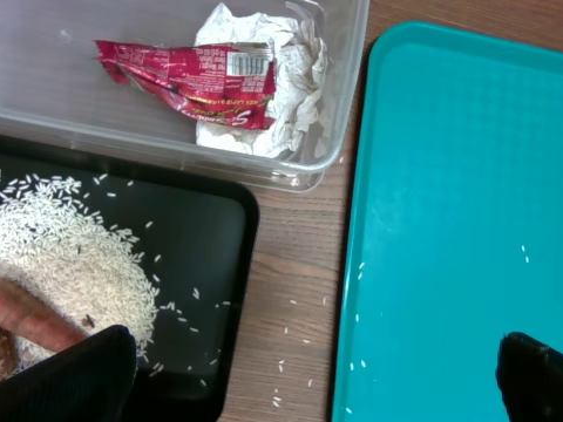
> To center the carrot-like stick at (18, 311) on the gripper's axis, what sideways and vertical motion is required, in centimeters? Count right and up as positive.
-21.9, -11.4
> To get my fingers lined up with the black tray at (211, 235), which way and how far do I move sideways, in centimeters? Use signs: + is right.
-8.9
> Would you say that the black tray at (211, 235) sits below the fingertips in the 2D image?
no
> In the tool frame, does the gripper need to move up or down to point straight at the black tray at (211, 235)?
down
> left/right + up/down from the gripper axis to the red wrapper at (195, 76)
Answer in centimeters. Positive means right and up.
-9.0, 3.9
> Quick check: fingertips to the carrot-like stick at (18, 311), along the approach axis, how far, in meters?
0.144
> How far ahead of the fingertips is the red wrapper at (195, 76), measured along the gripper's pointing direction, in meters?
0.223
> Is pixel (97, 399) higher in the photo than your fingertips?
no
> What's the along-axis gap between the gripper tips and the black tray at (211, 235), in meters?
0.207
